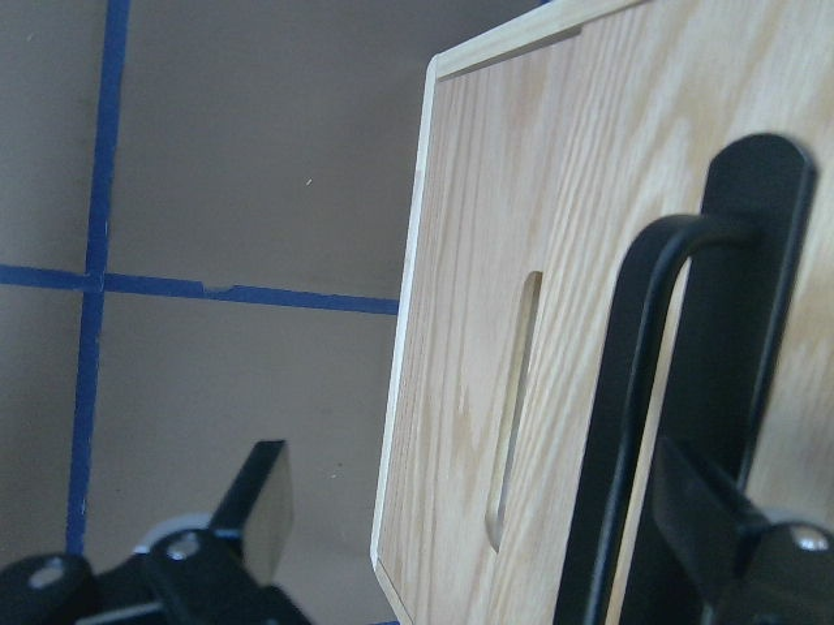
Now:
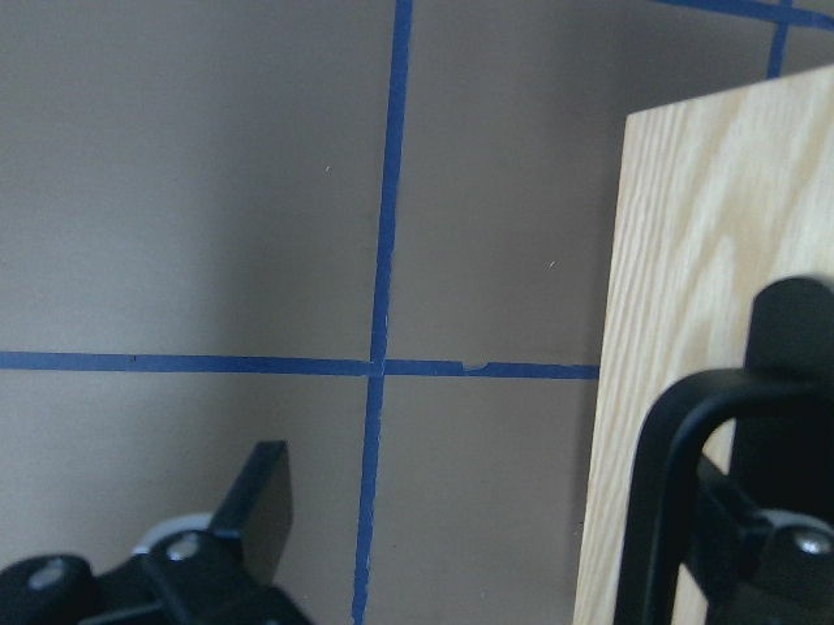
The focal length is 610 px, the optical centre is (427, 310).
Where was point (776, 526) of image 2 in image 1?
on the gripper
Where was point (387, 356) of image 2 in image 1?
[108, 269]
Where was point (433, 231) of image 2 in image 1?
[166, 128]
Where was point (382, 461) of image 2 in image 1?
[102, 392]
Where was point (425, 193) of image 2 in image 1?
[157, 83]
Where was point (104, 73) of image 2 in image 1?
out of view
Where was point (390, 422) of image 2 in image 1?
[112, 347]
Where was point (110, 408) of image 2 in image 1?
out of view
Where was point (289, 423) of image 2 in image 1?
out of view
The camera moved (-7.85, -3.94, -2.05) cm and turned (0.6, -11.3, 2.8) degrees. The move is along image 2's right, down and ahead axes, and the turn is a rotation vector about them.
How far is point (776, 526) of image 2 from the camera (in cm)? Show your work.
In image 1: it moves with the camera, so can't triangulate
Estimated depth ≈ 10.7 cm
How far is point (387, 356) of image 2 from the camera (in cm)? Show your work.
In image 1: (108, 269)
Lens distortion: small
With the camera's turn undone = (108, 269) rotated by (-0.6, 11.3, -2.8) degrees = (247, 290)
Shift in x = 247 - 387 = -140 px
Pixels from centre = 247 - 427 = -180 px
Depth = (focal length · move right - pixels from centre · move ahead) / shift = (610 · (-7.85) - (-180) · (-2.05)) / (-140) = (-4788.5 - 369) / (-140) = -5157.5 / (-140) = 36.8 cm
